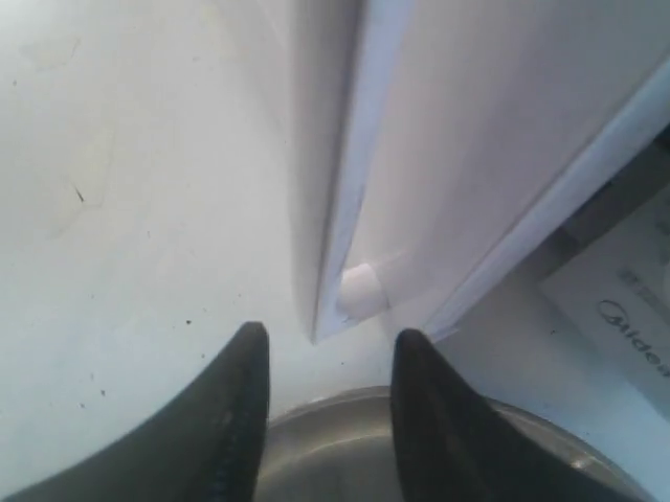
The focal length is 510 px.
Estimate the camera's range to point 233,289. 9.5in
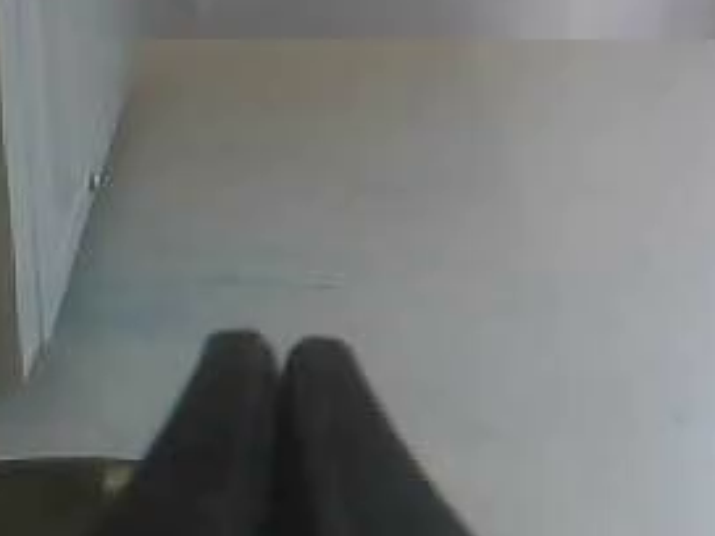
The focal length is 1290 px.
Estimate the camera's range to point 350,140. 25.5in
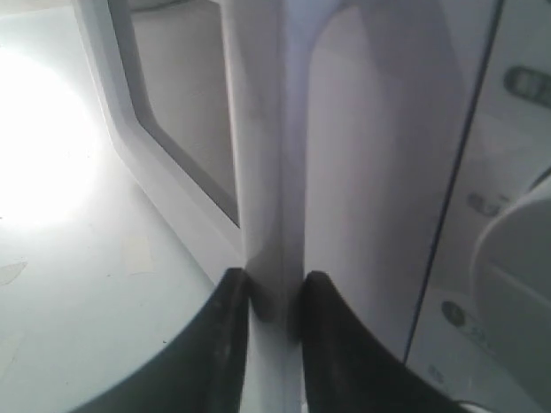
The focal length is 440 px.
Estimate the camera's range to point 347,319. 3.6in
